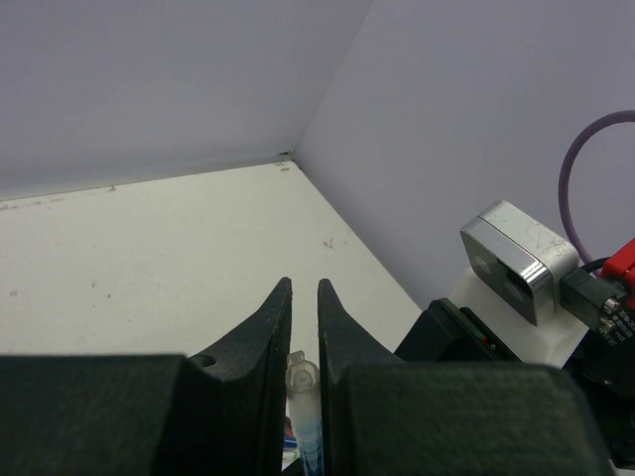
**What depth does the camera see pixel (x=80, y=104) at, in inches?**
Maybe 22.5in.

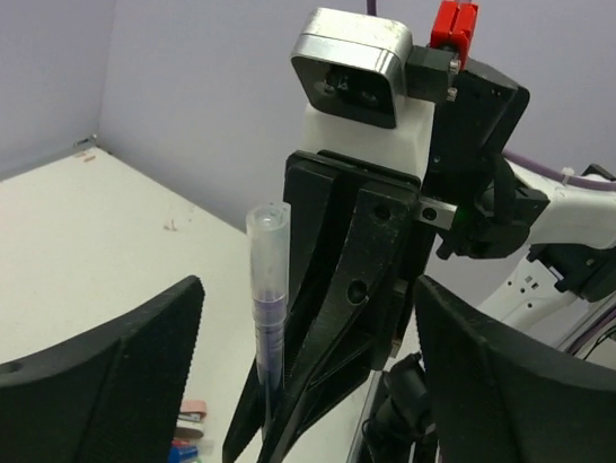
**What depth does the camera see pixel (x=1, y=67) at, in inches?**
Maybe 27.4in.

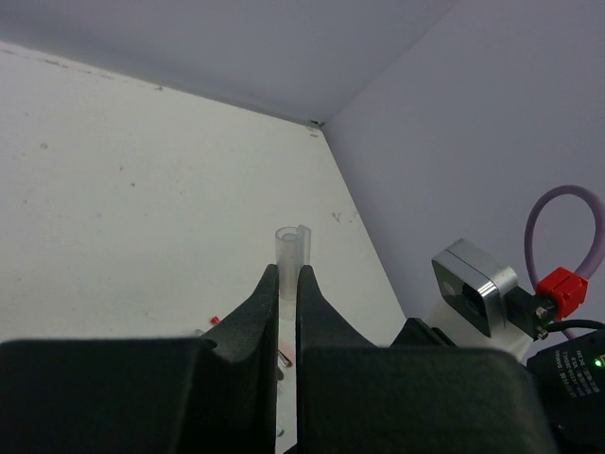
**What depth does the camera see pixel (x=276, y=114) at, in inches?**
Maybe 34.4in.

